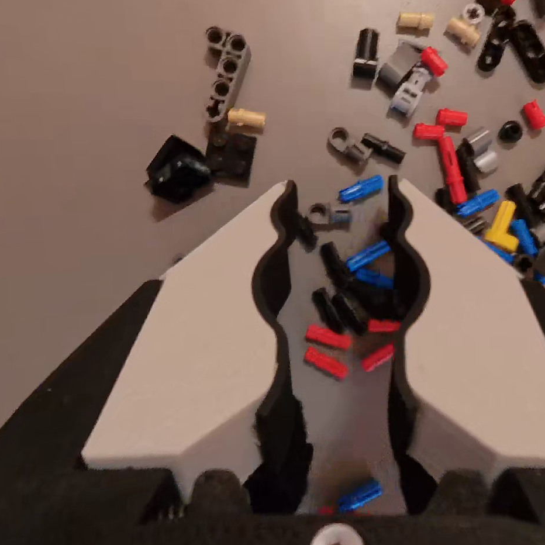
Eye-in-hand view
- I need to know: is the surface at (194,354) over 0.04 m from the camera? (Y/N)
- Y
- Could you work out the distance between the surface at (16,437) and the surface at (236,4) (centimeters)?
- 15 cm
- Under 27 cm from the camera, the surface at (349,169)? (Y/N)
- Y
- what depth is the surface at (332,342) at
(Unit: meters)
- 0.16 m
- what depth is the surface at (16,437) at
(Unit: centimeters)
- 7 cm
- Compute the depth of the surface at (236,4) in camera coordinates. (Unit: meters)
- 0.16 m
